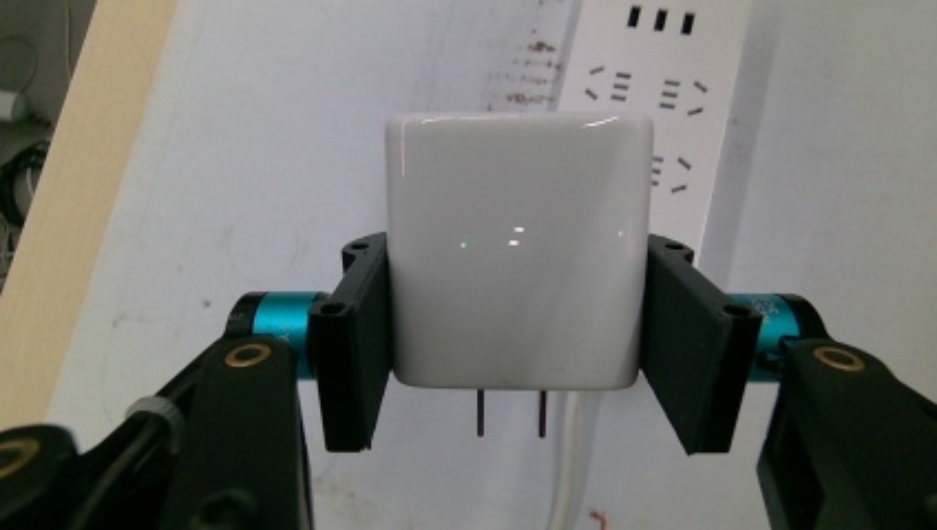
Prompt: Vertically in the frame, which direction is the power strip located at (655, 51) from the small white plug adapter located at (518, 188): down or up?
Response: up

Prompt: Is the power strip located at (655, 51) farther from the camera or closer to it than the small white plug adapter located at (518, 188)?
Response: farther

Prompt: Would the small white plug adapter located at (518, 188) be too wide to fit between fingers spread 70 mm apart?
Response: no

Prompt: Please say which way the power strip located at (655, 51) must be moved horizontally for it to be centred in this photo.
Response: left

